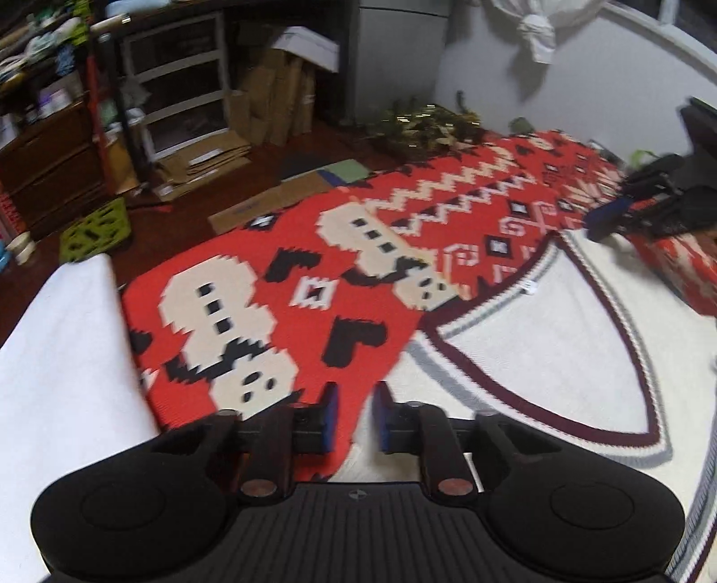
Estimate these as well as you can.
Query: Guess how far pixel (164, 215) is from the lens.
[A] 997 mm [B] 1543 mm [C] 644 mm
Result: A
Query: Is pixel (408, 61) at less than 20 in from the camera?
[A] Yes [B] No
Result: B
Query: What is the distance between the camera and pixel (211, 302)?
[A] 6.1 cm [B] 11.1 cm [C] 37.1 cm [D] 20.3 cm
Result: D
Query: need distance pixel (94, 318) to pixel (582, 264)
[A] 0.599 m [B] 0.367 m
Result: B
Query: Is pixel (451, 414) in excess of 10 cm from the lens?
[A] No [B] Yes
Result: B
